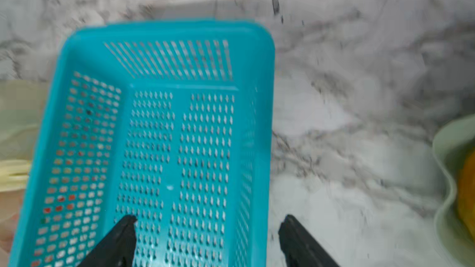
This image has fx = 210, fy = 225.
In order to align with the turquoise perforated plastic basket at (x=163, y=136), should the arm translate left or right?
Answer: The answer is left.
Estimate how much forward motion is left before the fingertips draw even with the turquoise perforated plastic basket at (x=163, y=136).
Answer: 8.3 inches forward.
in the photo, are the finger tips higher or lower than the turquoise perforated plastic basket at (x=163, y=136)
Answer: In the photo, the finger tips appear lower than the turquoise perforated plastic basket at (x=163, y=136).
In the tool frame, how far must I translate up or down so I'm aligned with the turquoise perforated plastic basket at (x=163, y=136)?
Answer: It's 3.5 inches down in the gripper's frame.
